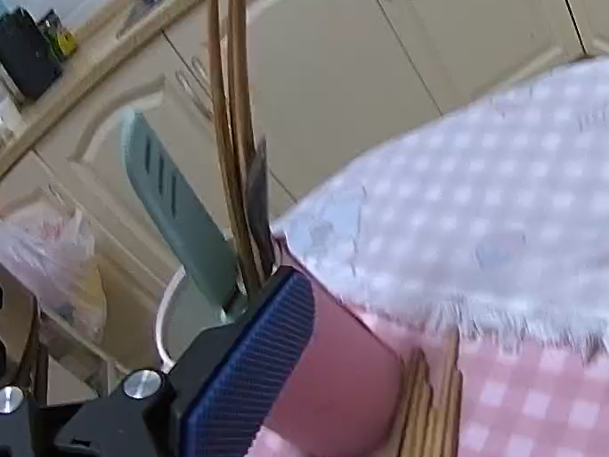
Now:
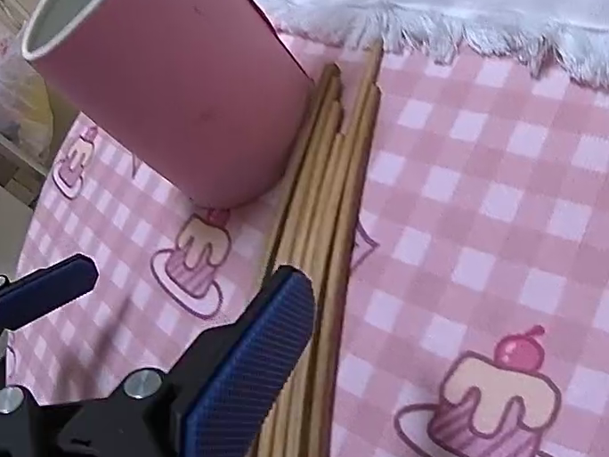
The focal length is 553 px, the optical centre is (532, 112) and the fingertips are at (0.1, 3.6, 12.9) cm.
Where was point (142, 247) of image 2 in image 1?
out of view
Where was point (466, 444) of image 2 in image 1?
out of view
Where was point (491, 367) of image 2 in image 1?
out of view
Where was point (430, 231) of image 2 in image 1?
out of view
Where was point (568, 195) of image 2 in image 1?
out of view
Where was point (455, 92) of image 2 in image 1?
[523, 375]
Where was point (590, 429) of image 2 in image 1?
out of view
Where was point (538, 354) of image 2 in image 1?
out of view
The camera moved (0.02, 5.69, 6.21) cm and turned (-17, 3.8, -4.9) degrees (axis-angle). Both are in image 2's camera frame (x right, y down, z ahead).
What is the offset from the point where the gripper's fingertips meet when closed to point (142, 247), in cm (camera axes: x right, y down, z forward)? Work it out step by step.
Match in image 1: out of view, so can't triangulate
Depth: about 20.9 cm
Right of the camera: about -18.6 cm
Down from the camera: about 6.4 cm
From the fingertips = (right, down, depth) - fingertips = (-18.6, 6.4, 20.9) - (0.1, 3.6, 12.9) = (-18.7, 2.8, 8.0) cm
Is that point where the fingertips would close? no
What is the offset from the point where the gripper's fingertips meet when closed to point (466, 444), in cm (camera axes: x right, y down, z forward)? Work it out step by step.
Match in image 1: out of view, so can't triangulate
Depth: about 14.0 cm
Right of the camera: about -1.9 cm
Down from the camera: about 9.7 cm
From the fingertips = (right, down, depth) - fingertips = (-1.9, 9.7, 14.0) - (0.1, 3.6, 12.9) = (-2.0, 6.1, 1.1) cm
Is that point where the fingertips would close? no
